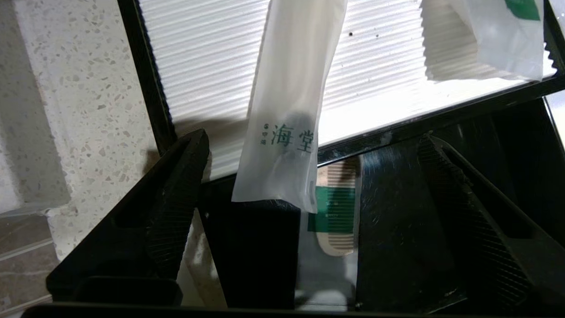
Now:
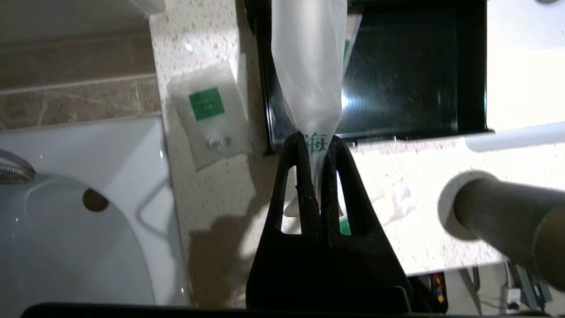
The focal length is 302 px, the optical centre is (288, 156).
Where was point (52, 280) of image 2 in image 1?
out of view
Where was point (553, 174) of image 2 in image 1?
out of view
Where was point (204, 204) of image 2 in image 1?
out of view
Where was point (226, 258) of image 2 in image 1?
out of view
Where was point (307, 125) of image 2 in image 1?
moved
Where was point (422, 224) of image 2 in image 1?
out of view
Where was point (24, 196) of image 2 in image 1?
out of view
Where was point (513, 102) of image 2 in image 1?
out of view
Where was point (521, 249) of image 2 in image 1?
out of view
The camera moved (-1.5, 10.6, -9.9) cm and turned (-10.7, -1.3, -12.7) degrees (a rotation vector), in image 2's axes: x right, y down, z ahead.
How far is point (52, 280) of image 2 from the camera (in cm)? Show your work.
Match in image 1: out of view, so can't triangulate
Depth ≈ 88.7 cm
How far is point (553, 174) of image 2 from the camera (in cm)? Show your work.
Match in image 1: out of view, so can't triangulate
Depth ≈ 33.0 cm
